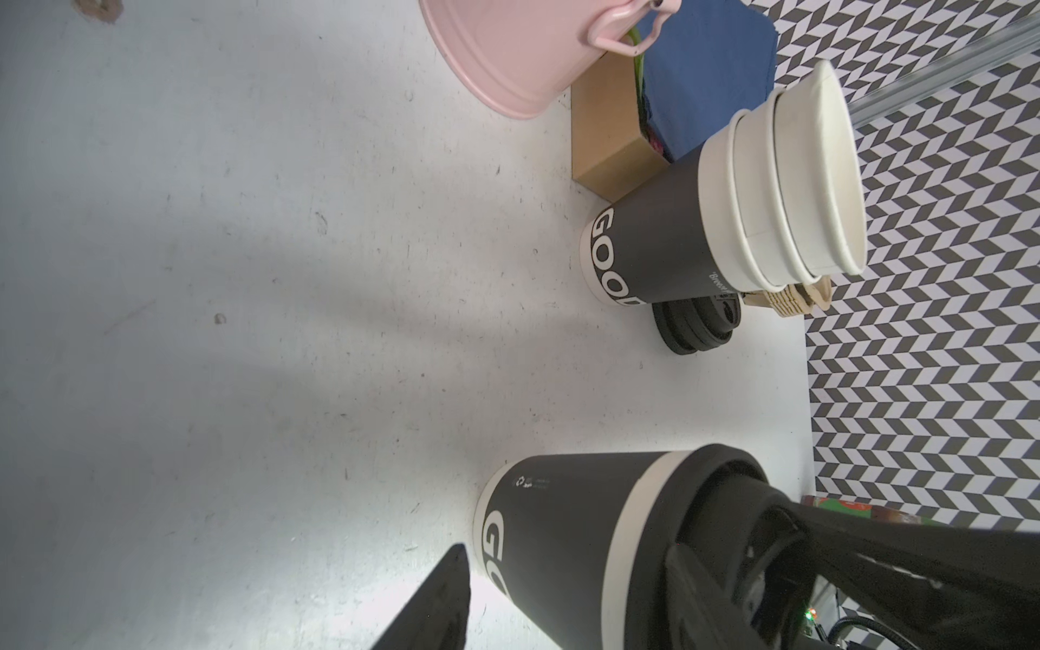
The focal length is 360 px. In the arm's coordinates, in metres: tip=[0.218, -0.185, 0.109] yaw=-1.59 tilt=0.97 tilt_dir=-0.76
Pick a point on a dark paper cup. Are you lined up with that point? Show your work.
Dark paper cup: at (563, 535)
Spot straight below the gripper: (552, 556)
Offset right in the image ≈ 0.026 m
Offset up in the image ≈ -0.003 m
Image right, in the arm's axes = (cos(yaw), sin(yaw)) = (cos(-1.59), sin(-1.59)) = (-0.019, -1.000)
Image up, in the arm's axes = (-sin(yaw), cos(yaw)) = (1.000, -0.019)
Move = offset right * image right + offset up * image up = 0.026 * (-0.019, -1.000) + (-0.003) * (1.000, -0.019) = (-0.003, -0.026) m
Goal = tip + move = (0.218, -0.185) + (-0.003, -0.026) = (0.215, -0.211) m
Length of the move = sqrt((-0.003)^2 + (-0.026)^2) = 0.026 m
Lined up (within 0.02 m)? 0.026 >= 0.02, so no
